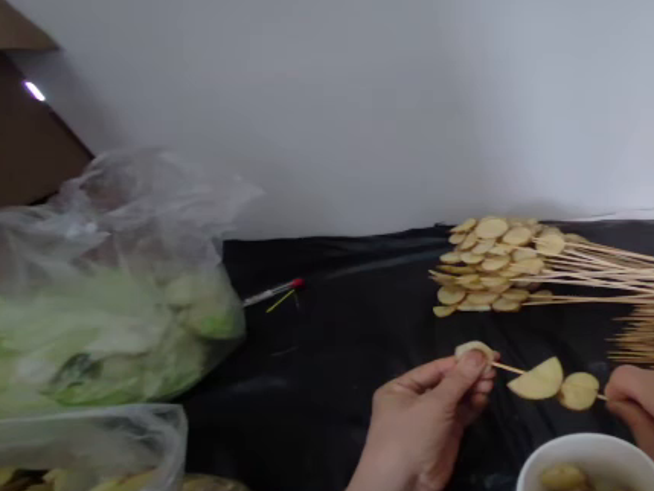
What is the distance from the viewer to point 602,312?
41.4cm

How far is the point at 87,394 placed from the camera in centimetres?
45.1

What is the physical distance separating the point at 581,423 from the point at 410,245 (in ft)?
1.33

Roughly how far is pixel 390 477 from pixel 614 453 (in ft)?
0.41

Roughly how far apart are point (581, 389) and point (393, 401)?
0.410 feet

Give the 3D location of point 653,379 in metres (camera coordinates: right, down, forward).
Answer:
(0.178, 0.103, 0.228)

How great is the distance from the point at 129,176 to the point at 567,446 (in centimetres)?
45.2

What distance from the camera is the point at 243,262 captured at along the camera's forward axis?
29.02 inches

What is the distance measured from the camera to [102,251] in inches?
19.39

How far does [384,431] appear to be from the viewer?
303mm

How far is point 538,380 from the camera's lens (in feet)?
0.97

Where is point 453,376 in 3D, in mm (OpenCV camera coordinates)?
(82, 118, 318)

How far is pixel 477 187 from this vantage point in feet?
2.07

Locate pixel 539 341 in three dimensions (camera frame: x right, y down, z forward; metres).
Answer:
(0.190, 0.121, 0.413)

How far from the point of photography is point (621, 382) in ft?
0.81

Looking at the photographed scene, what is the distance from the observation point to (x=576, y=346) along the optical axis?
1.270ft
